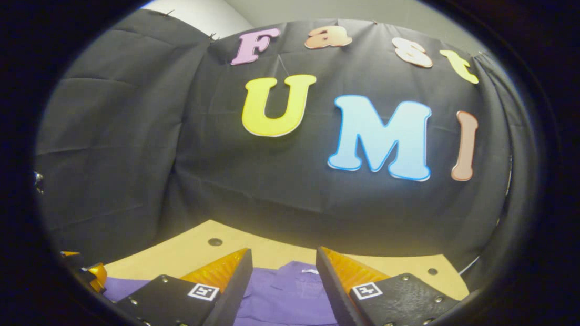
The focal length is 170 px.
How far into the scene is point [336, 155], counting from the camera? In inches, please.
It's 21.7 in away.
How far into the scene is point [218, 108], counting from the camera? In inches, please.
It's 29.2 in away.
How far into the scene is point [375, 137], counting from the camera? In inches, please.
It's 19.8 in away.
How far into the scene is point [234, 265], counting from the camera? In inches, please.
It's 4.0 in away.
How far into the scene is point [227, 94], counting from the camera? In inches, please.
It's 28.9 in away.
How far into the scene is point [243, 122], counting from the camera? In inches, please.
It's 26.3 in away.
